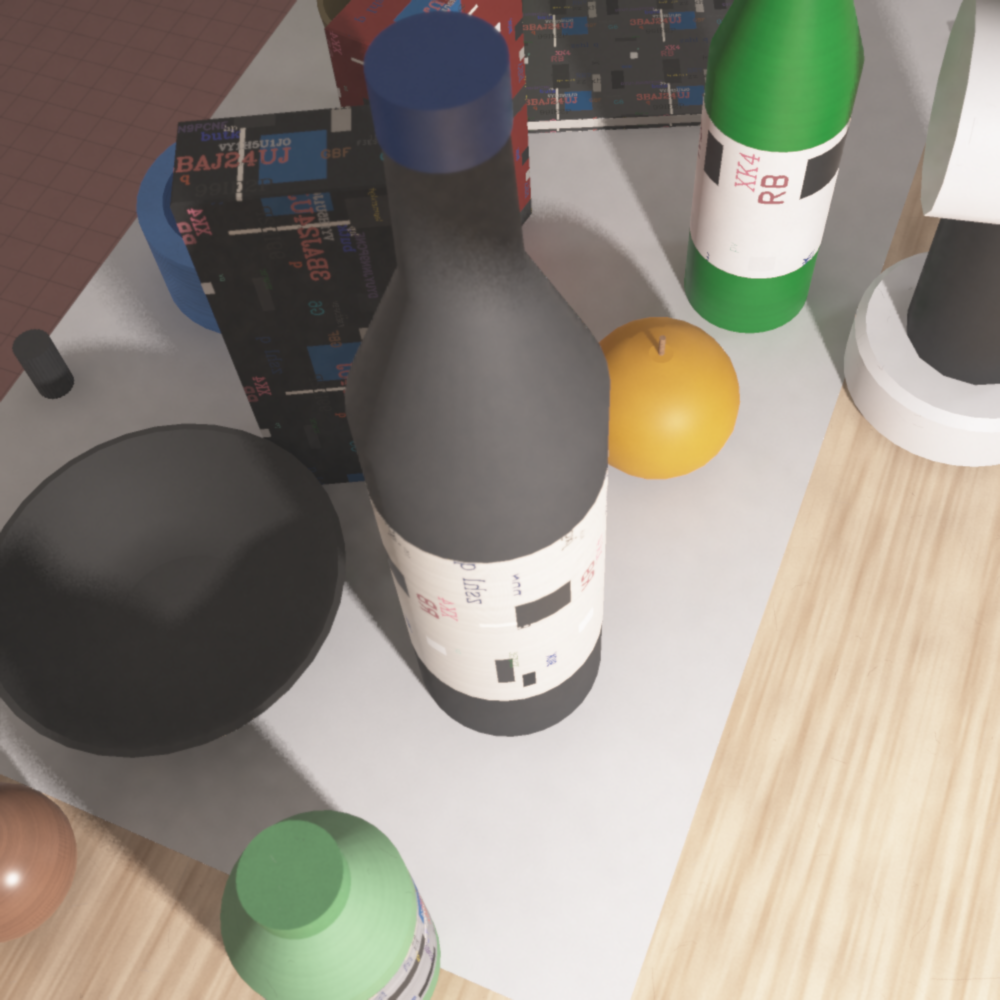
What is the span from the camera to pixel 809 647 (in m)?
0.506

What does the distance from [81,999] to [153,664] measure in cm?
13.0

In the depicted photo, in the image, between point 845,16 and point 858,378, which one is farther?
point 858,378

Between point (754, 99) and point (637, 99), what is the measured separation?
0.654ft

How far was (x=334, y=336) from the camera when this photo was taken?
0.467 m

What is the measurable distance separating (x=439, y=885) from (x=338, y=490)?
0.182m

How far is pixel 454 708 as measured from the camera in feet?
1.587

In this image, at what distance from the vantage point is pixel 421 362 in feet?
1.020

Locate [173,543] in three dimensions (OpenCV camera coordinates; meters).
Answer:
(-0.143, 0.019, 0.541)

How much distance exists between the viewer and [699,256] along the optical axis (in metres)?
0.565

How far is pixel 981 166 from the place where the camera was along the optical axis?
1.361 feet

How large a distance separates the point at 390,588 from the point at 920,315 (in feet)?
0.829

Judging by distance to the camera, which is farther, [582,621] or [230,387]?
[230,387]

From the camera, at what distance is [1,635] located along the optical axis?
1.605 feet

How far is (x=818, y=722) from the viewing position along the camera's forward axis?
49.0cm

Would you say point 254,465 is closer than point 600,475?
No

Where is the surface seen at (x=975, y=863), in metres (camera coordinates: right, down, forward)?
(0.177, 0.135, 0.459)
